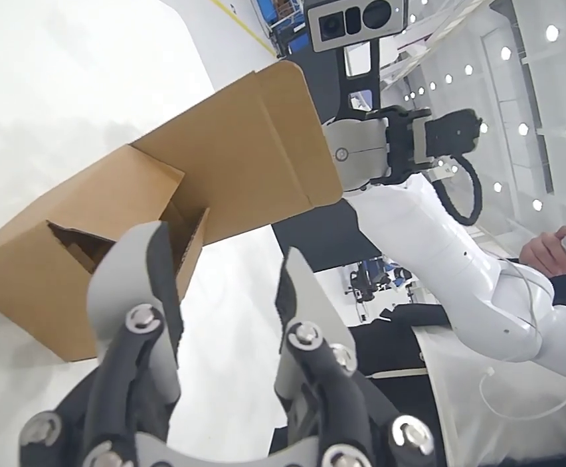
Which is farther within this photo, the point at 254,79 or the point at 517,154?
the point at 517,154

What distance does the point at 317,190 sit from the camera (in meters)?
0.181

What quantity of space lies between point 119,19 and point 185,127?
0.293 metres

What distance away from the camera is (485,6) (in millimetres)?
6212

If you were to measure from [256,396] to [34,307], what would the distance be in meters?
0.308

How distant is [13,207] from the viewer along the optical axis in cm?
17.2

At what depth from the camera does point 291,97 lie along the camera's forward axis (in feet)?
0.502

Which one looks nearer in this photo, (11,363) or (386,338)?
(11,363)

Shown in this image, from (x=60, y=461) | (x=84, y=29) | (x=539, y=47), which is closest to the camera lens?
(x=60, y=461)

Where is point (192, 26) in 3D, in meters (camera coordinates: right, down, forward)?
(-0.699, -1.634, 2.473)

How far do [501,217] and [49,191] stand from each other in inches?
326.98

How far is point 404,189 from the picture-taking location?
0.366 m

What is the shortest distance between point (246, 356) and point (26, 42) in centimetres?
37.9

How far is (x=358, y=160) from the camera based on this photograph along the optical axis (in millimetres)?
231

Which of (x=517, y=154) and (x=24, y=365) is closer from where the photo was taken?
(x=24, y=365)

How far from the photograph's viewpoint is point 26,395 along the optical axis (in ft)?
0.470

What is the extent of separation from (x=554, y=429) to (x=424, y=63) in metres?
8.035

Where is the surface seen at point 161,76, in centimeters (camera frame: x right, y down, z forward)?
(-15.5, -20.3, 39.7)

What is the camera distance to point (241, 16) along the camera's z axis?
4201mm

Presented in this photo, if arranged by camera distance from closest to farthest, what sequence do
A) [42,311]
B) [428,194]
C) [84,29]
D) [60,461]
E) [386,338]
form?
[60,461] < [42,311] < [84,29] < [428,194] < [386,338]

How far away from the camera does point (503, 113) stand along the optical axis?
258.96 inches

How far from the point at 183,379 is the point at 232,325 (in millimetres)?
117

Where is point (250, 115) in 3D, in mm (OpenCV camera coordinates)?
(-16, -58, 159)
